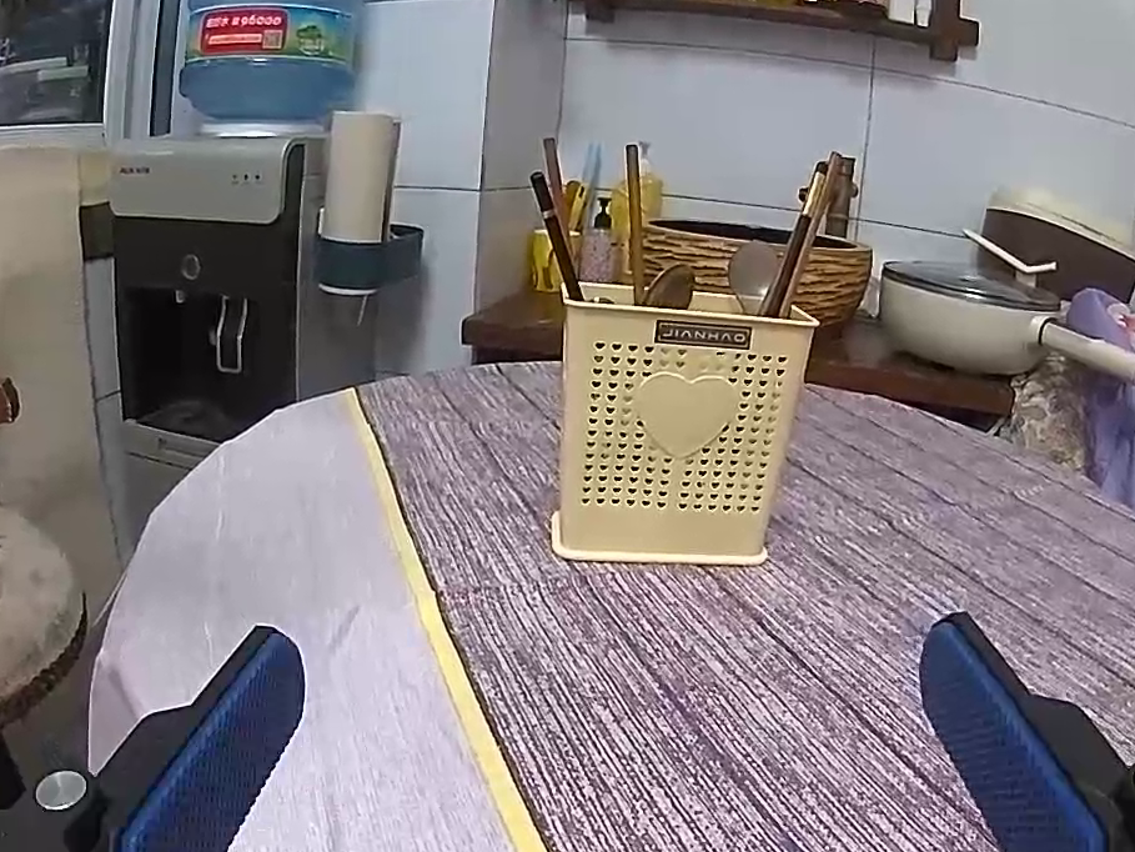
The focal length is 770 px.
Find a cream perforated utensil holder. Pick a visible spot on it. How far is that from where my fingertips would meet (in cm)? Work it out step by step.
Where the fingertips would meet: at (608, 607), depth ≈ 13.1 cm
Cream perforated utensil holder: at (679, 405), depth ≈ 42.2 cm
Forward = object depth − fingertip depth = 42.2 − 13.1 = 29.1 cm
Right of the fingertips ≈ 3.9 cm
Down from the fingertips ≈ -3.6 cm
Distance = √(forward² + right² + down²) = √(29.1² + 3.9² + (-3.6)²) = 29.6 cm
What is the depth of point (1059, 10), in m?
1.167
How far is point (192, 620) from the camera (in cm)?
33.8
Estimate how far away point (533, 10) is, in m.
1.166
